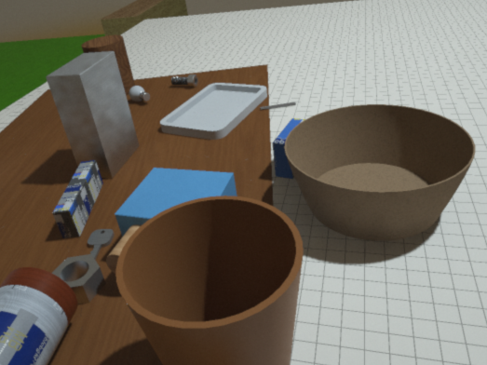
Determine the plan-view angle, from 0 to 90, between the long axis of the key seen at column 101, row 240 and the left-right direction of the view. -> 87 deg.
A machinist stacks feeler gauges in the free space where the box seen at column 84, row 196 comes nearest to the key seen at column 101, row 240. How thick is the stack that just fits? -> 1.1 cm.
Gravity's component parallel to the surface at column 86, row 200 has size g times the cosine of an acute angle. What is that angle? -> 0 deg.
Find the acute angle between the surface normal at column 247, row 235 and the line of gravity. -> 82 deg.
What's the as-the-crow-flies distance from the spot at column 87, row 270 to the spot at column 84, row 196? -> 8.8 cm.
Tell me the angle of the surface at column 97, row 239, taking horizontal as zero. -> 1 deg.
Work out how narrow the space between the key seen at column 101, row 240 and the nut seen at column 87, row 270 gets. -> 0.9 cm.
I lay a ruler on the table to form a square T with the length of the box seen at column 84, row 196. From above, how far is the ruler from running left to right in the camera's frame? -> 2 deg.
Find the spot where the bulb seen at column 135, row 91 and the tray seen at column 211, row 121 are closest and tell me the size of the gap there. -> 6.7 cm.
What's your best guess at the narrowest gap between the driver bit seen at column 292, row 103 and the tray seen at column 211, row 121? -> 0.8 cm.
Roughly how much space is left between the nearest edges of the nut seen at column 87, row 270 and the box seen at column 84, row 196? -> 4.5 cm.
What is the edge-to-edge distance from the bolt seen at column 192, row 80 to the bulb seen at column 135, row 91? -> 4.7 cm.
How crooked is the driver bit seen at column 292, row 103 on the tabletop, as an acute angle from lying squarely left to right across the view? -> 5 deg.
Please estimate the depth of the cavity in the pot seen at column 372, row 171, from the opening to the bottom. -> 5.2 cm.
